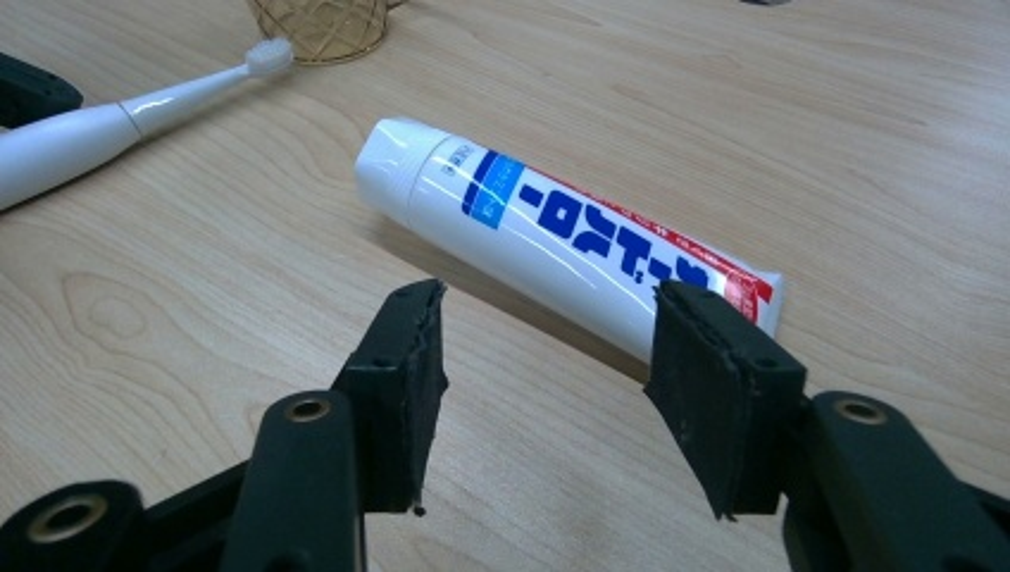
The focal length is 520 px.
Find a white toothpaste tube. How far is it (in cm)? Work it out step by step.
Pixel: (580, 253)
Edge pixels: (541, 303), (588, 193)
Size in pixels = √((588 − 541)² + (303 − 193)²) = 120 px
Real size ≈ 4.1 cm
Depth = focal length × real size / size in pixels = 520 × 4.1 / 120 = 17.8 cm
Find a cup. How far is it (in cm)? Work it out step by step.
Pixel: (332, 29)
Edge pixels: (263, 32), (384, 32)
Size in pixels = 384 − 263 = 121 px
Real size ≈ 6.3 cm
Depth = focal length × real size / size in pixels = 520 × 6.3 / 121 = 27.1 cm
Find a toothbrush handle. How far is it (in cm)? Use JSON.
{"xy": [60, 146], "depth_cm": 21.0}
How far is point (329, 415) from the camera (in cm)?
6.8
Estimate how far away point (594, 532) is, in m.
0.142
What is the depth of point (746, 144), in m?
0.241
